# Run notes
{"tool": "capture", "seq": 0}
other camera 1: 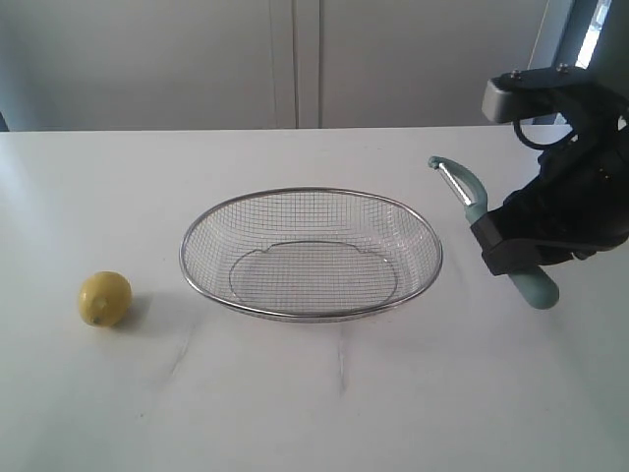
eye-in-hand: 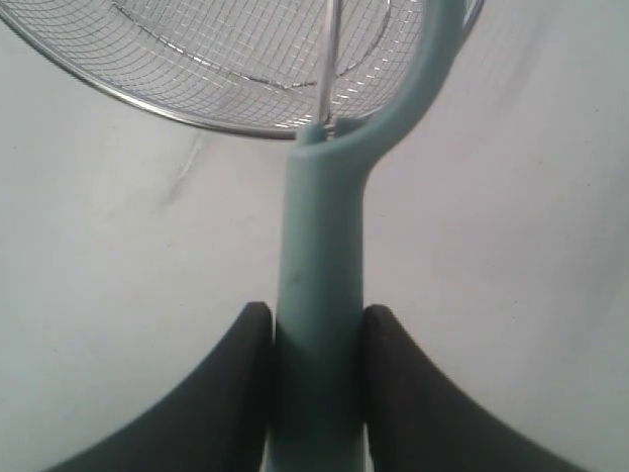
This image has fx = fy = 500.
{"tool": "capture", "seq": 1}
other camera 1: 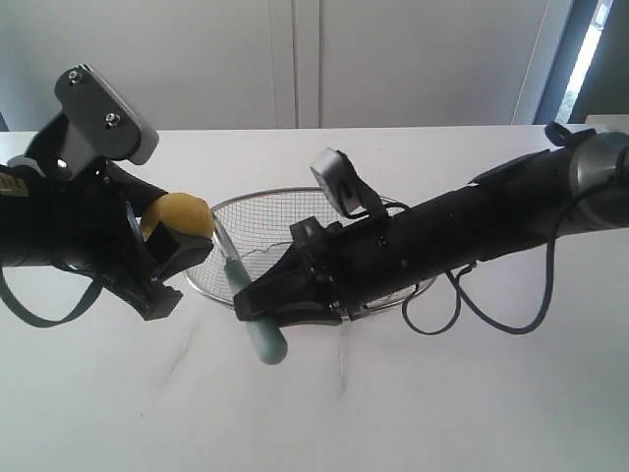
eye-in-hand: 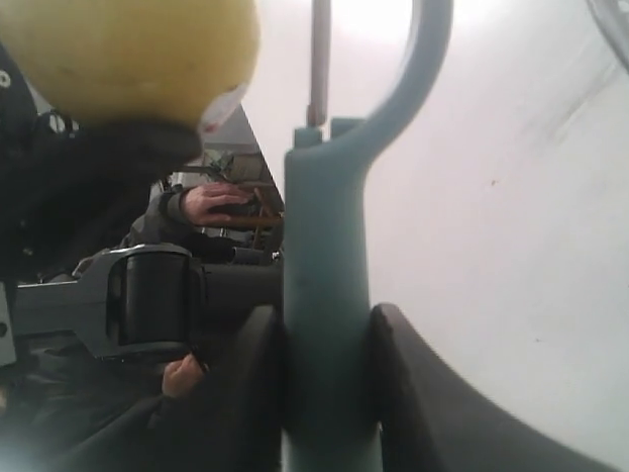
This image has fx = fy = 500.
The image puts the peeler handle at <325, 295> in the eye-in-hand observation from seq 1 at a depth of ten centimetres.
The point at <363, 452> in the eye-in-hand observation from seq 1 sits ten centimetres from the camera.
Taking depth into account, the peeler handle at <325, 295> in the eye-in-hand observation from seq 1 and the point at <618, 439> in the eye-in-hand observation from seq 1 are seventeen centimetres apart.
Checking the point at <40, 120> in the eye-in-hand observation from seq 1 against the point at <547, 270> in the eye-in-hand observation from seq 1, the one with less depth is the point at <40, 120> in the eye-in-hand observation from seq 1.
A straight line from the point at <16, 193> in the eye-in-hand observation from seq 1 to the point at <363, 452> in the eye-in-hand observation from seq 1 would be twelve centimetres long.
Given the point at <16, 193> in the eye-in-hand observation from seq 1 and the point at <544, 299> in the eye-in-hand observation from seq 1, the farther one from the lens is the point at <544, 299> in the eye-in-hand observation from seq 1.
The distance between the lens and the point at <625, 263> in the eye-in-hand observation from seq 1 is twenty centimetres.
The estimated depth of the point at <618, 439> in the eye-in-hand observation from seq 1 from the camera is twenty centimetres.
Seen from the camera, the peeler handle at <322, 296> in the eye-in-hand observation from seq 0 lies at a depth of ten centimetres.
